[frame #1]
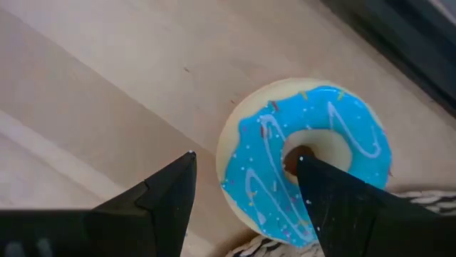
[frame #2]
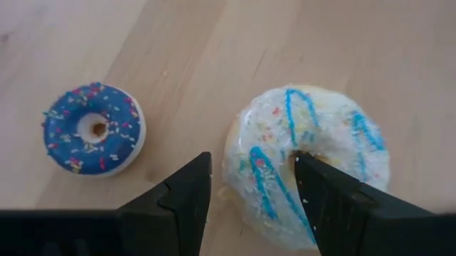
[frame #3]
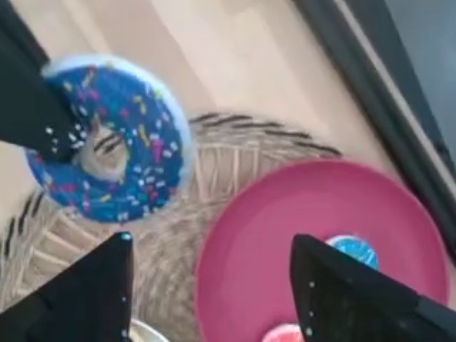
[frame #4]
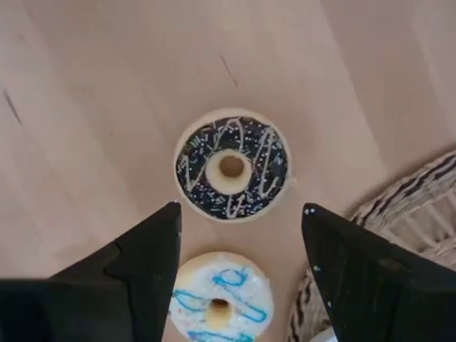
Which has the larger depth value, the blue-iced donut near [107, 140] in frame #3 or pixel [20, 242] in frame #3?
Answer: pixel [20, 242] in frame #3
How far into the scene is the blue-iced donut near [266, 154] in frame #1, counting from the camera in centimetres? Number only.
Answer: 10.4
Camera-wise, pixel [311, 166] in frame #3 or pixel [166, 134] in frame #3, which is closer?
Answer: pixel [166, 134] in frame #3
